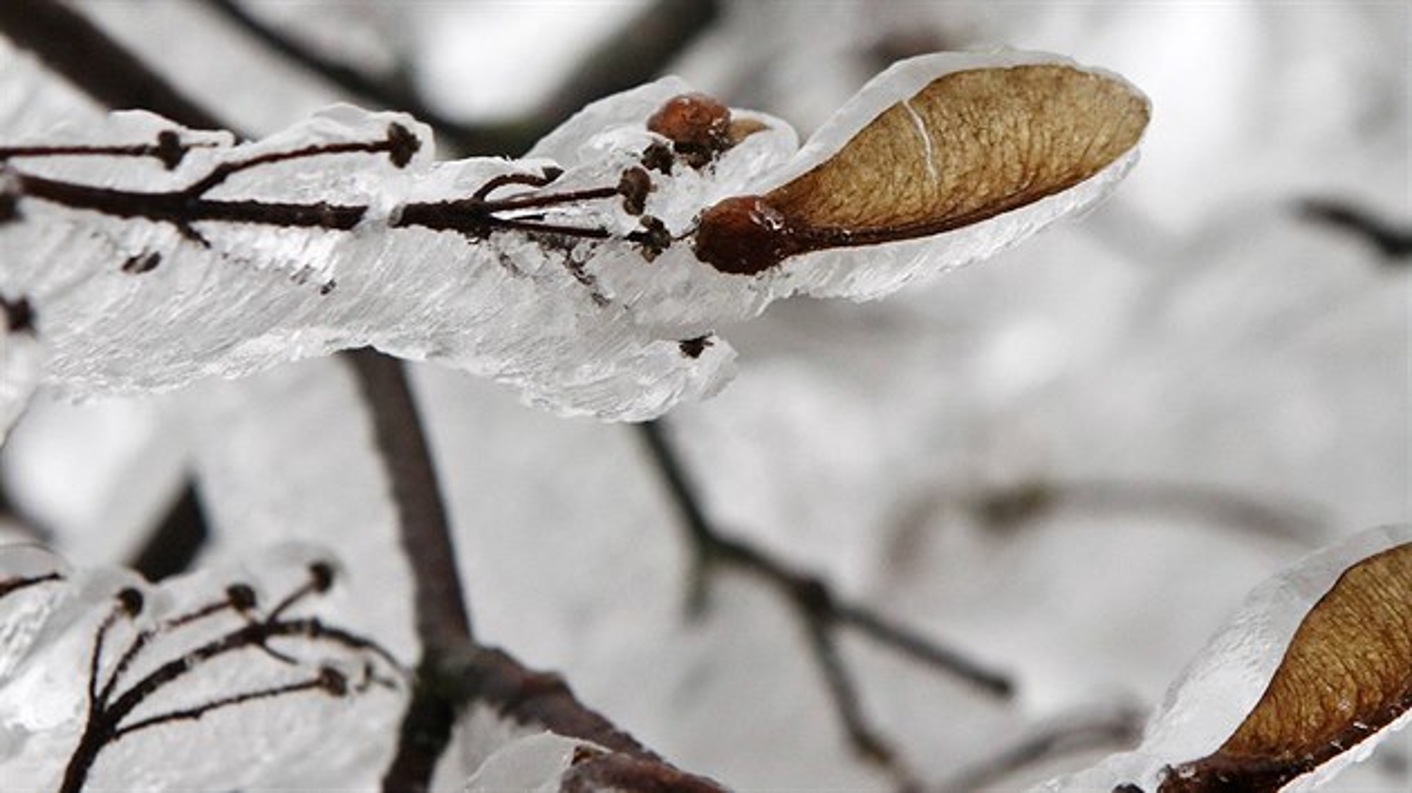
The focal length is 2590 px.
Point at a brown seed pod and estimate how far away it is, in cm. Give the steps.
Position in the image: (940, 162)
Endpoints: (698, 252), (1137, 95)
Apparent size = √((1137 - 698)² + (252 - 95)²) = 466 px
True size ≈ 3.4 cm
Depth = focal length · true size / apparent size = 2590 · 3.4 / 466 = 18.9 cm
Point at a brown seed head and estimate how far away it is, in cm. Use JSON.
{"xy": [745, 236], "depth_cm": 19.0}
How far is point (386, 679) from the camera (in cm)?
23.5
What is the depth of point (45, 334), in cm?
17.6
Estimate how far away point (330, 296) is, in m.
0.19
